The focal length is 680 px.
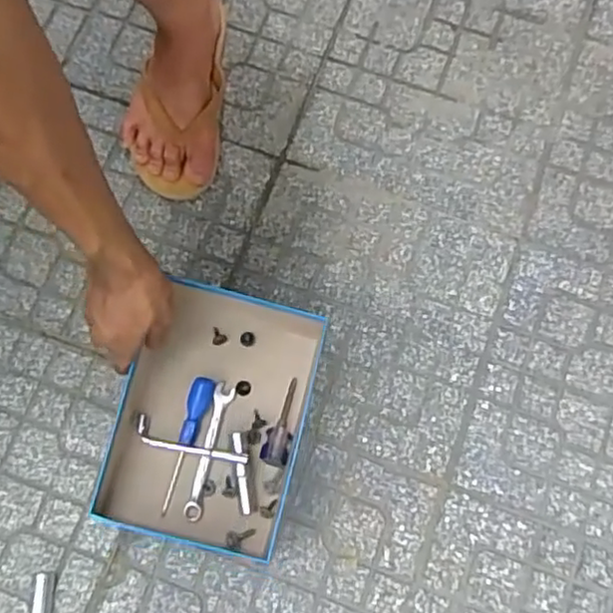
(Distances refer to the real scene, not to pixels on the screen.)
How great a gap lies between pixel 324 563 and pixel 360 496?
0.254 ft

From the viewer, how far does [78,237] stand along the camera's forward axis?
0.50m

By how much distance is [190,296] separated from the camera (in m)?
0.71

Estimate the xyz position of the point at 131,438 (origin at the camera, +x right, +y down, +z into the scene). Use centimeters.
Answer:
(-17.3, 13.0, 67.1)

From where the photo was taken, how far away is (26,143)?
410 mm

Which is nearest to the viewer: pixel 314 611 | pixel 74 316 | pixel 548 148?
pixel 314 611

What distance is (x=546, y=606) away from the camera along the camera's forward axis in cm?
69.2

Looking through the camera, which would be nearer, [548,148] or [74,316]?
[74,316]

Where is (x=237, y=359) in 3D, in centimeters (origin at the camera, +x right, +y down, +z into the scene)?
(-7.1, 5.5, 70.3)

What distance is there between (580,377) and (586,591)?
0.22 m

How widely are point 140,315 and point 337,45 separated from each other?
0.48 m

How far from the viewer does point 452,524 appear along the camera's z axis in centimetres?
71.6

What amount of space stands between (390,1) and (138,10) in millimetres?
324

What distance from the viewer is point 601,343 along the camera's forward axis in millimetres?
774

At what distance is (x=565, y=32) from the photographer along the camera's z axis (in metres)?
0.88

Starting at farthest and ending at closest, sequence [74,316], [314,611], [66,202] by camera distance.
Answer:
1. [74,316]
2. [314,611]
3. [66,202]

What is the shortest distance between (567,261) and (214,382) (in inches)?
17.02

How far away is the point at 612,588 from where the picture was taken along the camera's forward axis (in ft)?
2.29

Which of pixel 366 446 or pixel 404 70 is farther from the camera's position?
pixel 404 70

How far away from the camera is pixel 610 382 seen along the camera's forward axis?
0.76 metres

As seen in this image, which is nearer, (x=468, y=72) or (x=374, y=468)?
(x=374, y=468)

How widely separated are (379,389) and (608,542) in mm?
285

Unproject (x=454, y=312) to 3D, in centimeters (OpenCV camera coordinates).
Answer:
(16.8, 0.7, 78.2)
